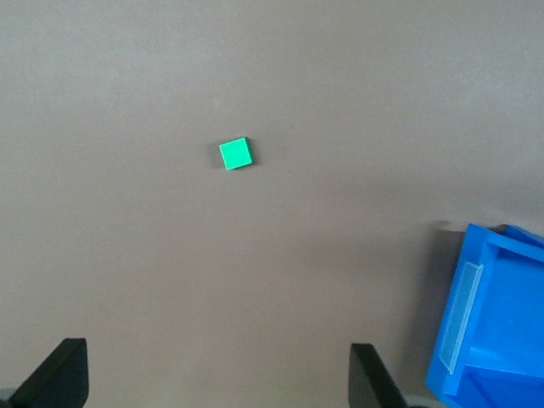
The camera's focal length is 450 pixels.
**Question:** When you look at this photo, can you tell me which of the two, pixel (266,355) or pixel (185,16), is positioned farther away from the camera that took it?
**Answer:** Pixel (266,355)

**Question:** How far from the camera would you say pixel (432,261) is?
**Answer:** About 644 mm

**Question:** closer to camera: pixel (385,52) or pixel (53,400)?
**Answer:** Pixel (53,400)

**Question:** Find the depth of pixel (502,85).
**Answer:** About 596 mm

